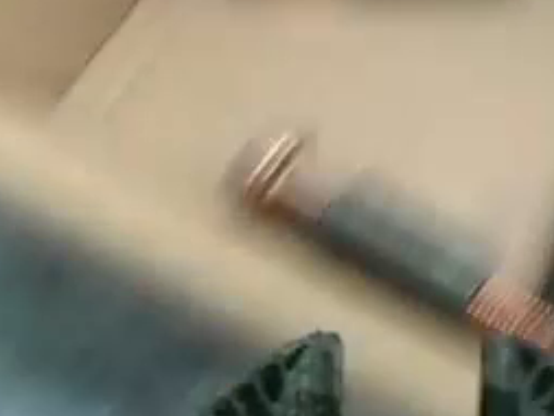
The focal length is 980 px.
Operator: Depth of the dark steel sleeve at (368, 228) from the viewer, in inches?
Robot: about 7.7 in
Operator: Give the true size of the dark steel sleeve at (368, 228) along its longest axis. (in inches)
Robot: about 1.4 in
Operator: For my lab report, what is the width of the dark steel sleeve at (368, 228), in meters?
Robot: about 0.015 m
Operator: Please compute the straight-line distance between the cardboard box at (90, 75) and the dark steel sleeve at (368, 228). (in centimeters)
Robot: about 7.6 cm
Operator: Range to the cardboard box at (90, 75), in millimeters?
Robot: about 221 mm
